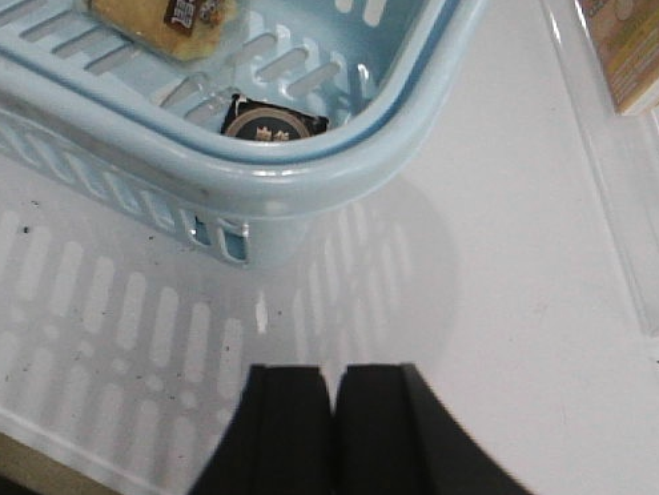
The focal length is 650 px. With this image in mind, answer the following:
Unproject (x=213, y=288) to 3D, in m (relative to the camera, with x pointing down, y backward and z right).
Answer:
(0.022, -0.359, -0.064)

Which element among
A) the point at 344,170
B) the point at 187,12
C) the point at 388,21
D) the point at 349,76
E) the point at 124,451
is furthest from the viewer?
the point at 349,76

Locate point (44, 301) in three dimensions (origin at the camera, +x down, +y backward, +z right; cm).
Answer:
(2.8, -34.6, -15.0)

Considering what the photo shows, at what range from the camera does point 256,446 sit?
0.294ft

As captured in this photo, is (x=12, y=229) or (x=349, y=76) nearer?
(x=12, y=229)

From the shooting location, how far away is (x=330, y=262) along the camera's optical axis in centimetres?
37.4

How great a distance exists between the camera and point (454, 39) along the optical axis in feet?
0.671

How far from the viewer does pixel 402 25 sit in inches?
14.71

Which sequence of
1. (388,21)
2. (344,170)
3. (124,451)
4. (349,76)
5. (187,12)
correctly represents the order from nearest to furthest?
(344,170)
(124,451)
(187,12)
(388,21)
(349,76)

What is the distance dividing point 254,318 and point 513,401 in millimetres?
147

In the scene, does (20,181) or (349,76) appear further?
(349,76)

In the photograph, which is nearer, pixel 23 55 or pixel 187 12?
pixel 23 55

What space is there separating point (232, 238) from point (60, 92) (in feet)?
0.448

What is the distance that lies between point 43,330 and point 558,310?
11.12 inches

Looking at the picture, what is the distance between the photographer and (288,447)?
8.9 cm

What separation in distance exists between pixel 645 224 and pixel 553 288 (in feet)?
0.253

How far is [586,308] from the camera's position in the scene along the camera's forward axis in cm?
38.3

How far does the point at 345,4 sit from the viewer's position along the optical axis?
39.2 cm

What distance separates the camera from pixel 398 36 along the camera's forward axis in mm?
381

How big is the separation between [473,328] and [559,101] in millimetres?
168

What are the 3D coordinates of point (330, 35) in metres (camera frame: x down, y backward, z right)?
(-0.134, -0.412, 0.001)

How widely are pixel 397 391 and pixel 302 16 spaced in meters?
0.349

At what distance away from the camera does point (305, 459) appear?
0.285 ft
